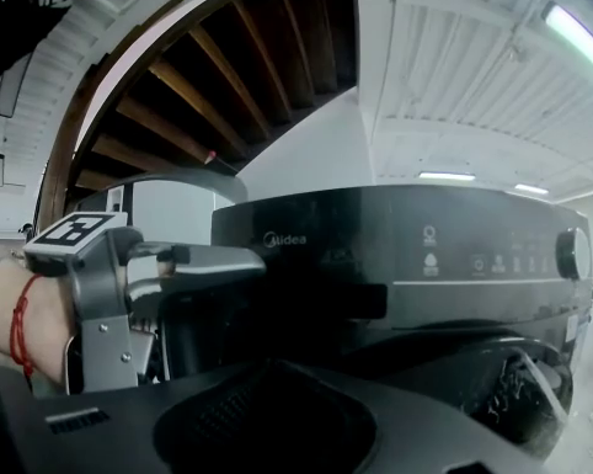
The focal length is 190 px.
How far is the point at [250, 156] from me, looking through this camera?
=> 1737 mm
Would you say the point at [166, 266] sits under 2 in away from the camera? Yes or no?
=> No
